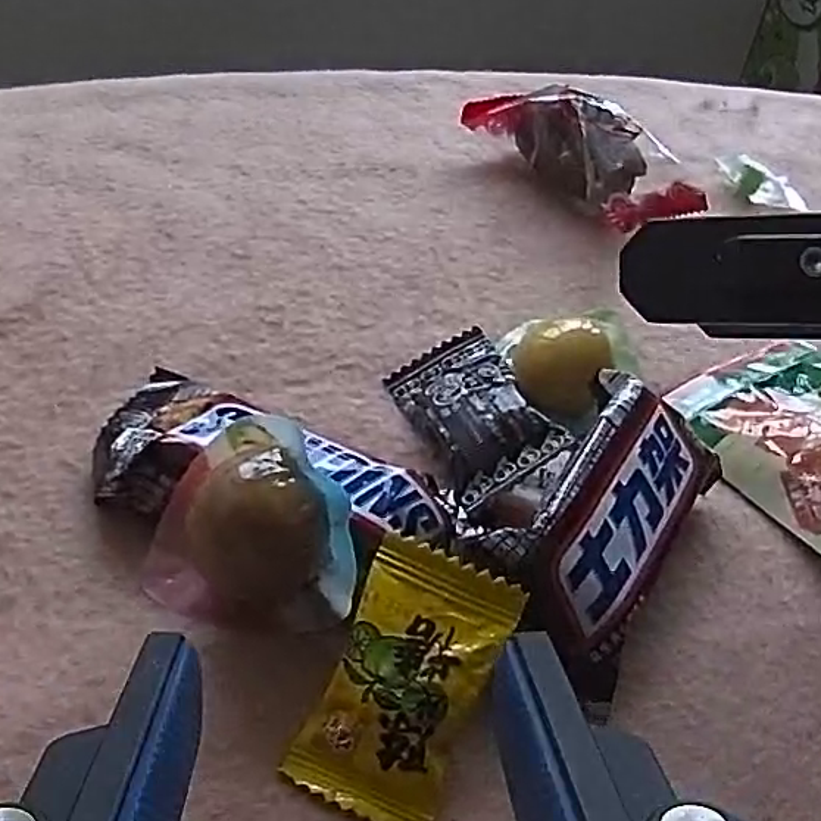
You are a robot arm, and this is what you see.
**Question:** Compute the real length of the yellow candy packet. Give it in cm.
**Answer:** 4.9

